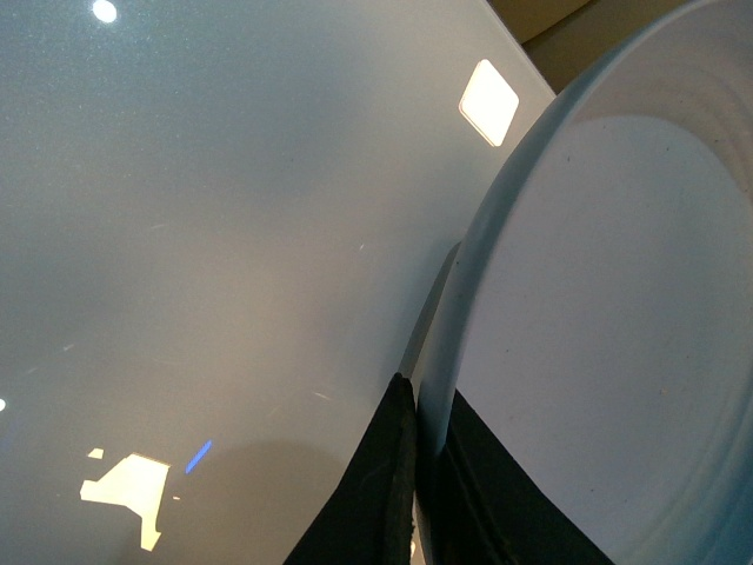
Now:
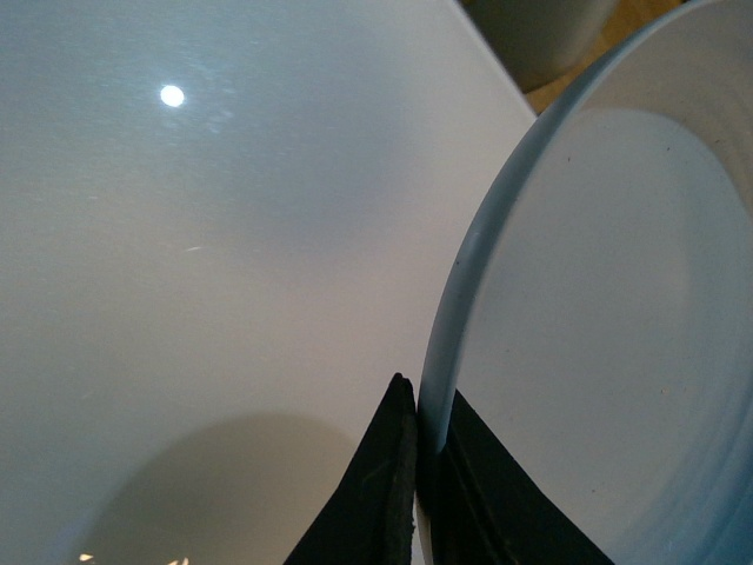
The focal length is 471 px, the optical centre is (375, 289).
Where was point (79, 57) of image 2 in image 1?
out of view
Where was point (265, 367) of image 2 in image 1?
[129, 157]
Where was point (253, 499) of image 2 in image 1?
[130, 283]
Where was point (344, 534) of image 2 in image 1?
on the gripper
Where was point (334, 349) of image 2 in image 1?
[207, 146]
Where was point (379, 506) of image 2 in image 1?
on the gripper
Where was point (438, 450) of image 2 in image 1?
on the gripper
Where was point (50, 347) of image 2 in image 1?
out of view
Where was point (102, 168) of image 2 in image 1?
out of view
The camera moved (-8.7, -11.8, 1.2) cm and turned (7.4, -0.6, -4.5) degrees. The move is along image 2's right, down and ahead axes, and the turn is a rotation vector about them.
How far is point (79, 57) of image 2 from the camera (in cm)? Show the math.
Match in image 1: out of view, so can't triangulate
Depth by eye ≈ 28.1 cm
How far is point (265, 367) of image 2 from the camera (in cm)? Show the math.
Match in image 1: (129, 157)
Lens distortion: small
Without the rotation = (129, 157) rotated by (-7.4, 0.6, 4.5) degrees = (151, 203)
Disparity in y = 203 - 367 = -164 px
Pixels from centre = 203 - 289 = -86 px
Depth = (focal length · move down - pixels from centre · move ahead) / disparity = (471 · (-11.8) - (-86) · 1.2) / (-164) = (-5557.8 - (-103.2)) / (-164) = -5454.6 / (-164) = 33.3 cm
